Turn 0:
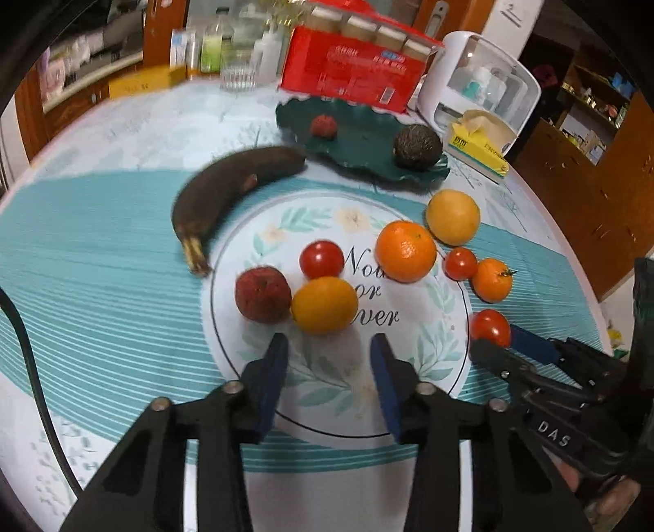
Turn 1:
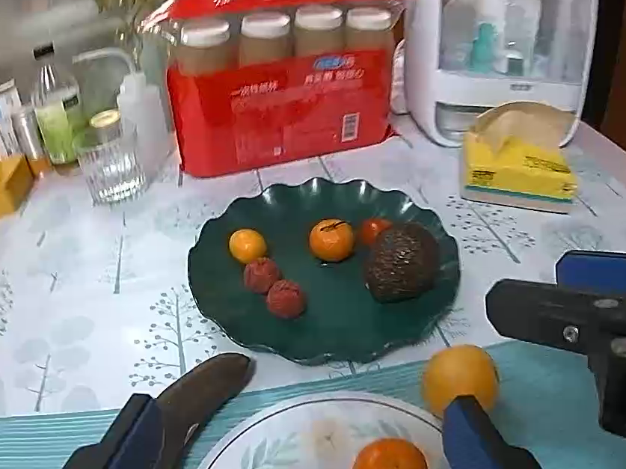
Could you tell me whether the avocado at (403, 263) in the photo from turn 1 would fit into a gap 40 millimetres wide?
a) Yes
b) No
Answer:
b
